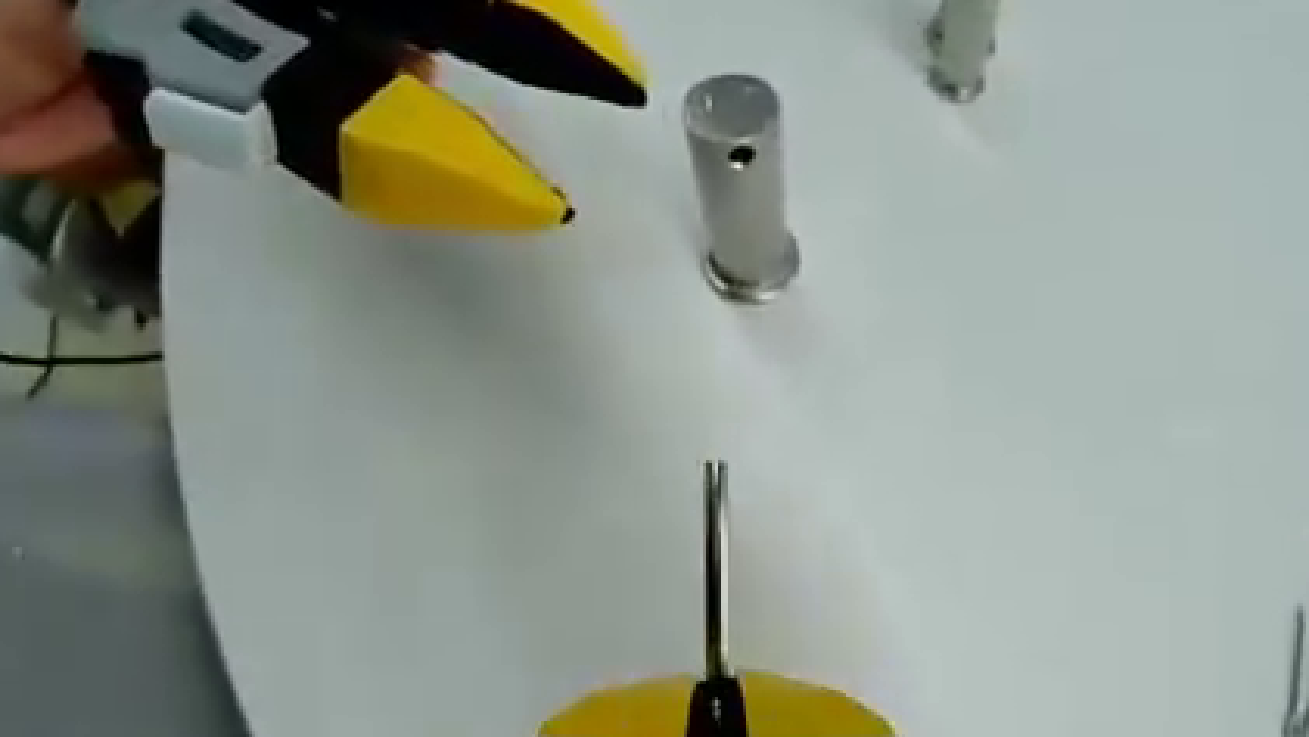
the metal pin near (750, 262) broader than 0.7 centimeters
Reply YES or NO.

YES

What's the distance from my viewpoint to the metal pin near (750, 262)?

15.6 centimeters

